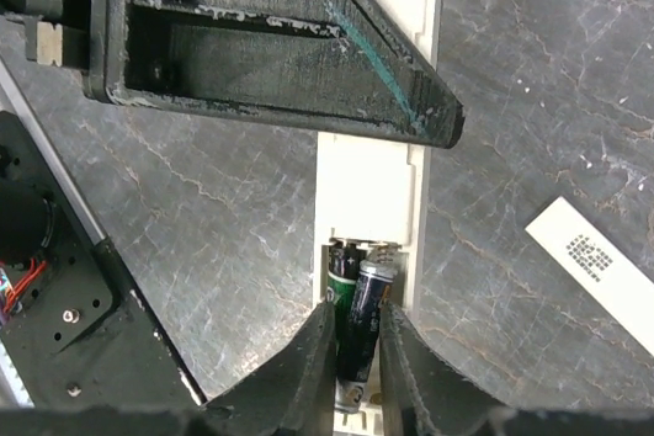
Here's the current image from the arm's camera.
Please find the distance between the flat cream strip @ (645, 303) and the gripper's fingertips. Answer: My estimate: 21.7 centimetres.
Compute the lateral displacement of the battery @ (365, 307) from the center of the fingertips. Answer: From here, 0.2 centimetres right.
